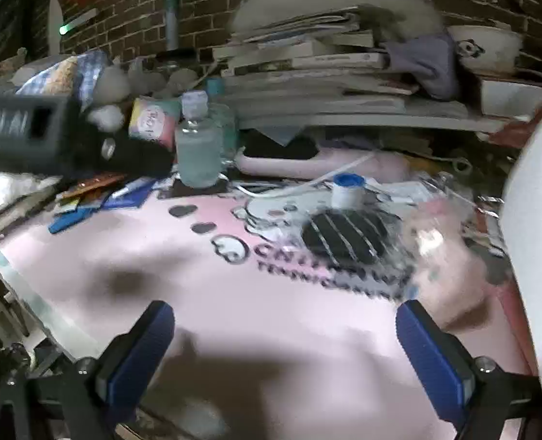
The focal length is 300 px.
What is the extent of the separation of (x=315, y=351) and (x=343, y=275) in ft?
0.214

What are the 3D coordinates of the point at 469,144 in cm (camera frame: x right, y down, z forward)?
(27.5, -10.6, 33.8)

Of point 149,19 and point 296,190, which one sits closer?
point 296,190

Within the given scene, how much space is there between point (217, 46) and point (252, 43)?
0.390 metres

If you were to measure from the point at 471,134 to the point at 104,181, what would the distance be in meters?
0.484

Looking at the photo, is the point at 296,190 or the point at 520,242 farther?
the point at 296,190

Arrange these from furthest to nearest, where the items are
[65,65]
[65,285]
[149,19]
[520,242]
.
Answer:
[149,19] → [65,65] → [65,285] → [520,242]

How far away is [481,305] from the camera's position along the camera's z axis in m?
0.158

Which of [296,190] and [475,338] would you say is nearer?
[475,338]

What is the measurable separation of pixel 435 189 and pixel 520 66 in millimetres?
224

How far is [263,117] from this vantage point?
354 mm

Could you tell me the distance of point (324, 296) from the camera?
7.20 inches

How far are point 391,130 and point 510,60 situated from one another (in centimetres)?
19.6

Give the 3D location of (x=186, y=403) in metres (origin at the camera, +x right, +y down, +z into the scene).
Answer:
(-0.043, 0.090, 0.122)

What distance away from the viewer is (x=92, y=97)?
311 mm

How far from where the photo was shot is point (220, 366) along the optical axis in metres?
0.142

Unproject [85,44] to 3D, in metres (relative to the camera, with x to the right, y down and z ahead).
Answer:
(-0.751, -0.697, 0.860)

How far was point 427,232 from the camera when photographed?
0.587ft

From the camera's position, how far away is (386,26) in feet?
1.274

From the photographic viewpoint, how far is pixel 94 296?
0.604 ft

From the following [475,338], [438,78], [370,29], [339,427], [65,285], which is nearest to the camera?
[339,427]

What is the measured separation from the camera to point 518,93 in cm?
22.1

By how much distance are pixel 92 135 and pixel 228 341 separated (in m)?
0.125
